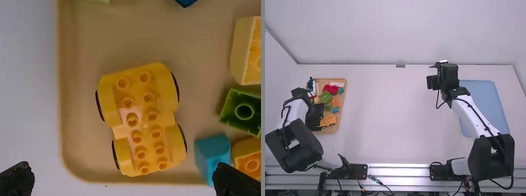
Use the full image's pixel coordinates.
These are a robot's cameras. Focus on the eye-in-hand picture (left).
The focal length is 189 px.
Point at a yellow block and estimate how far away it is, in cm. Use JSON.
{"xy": [255, 51], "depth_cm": 14.0}
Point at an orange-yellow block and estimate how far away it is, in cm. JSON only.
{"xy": [254, 156], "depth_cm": 17.1}
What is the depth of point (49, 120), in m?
0.175
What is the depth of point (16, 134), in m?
0.178
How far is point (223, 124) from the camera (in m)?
0.184
